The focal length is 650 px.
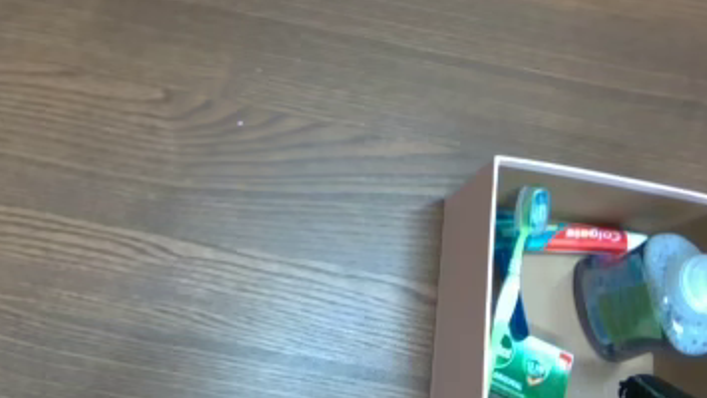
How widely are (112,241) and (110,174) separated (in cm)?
5.5

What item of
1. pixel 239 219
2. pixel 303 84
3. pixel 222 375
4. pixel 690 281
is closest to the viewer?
pixel 690 281

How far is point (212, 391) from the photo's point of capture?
472 mm

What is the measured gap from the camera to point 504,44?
0.615 m

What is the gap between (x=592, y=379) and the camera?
53.6cm

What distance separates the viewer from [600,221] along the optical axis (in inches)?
21.80

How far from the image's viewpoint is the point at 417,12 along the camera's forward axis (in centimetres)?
60.5

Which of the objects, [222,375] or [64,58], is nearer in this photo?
[222,375]

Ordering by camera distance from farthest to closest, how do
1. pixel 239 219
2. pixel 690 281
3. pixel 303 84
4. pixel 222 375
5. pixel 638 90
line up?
pixel 638 90 → pixel 303 84 → pixel 239 219 → pixel 222 375 → pixel 690 281

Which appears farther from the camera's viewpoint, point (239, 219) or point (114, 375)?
point (239, 219)

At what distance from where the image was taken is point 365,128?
1.831ft

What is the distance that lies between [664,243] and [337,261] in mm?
236

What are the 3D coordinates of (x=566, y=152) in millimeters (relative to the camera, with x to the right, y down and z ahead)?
(190, -43, 594)

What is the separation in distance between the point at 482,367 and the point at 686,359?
0.651ft

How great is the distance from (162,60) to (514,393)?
386 millimetres

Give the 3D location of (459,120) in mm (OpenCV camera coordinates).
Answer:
(92, -70, 580)

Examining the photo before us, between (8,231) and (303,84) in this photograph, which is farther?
(303,84)

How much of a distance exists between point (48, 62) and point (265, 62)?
0.597ft

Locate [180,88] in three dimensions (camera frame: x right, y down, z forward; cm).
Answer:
(-14.7, -9.3, 53.4)

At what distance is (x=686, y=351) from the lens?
458 mm

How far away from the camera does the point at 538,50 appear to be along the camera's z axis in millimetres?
620

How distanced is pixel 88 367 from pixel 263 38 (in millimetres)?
305

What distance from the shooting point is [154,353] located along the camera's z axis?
47.1 centimetres
